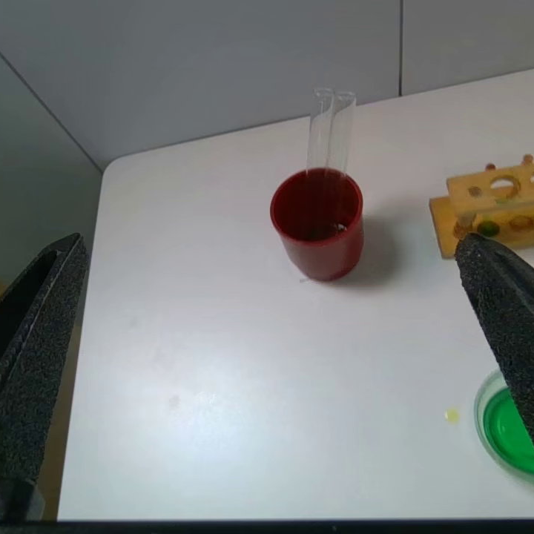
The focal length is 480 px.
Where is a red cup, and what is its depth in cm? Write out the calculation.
Position in the image: (317, 199)
Edges: (315, 168), (317, 279)
Size in pixels = sqrt((317 - 315)**2 + (279 - 168)**2) = 111 px
True size ~ 10.9 cm
Distance = focal length * true size / size in pixels = 480 * 10.9 / 111 = 47.1 cm
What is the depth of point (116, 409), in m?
0.491
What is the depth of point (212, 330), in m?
0.503
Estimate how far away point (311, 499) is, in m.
0.405
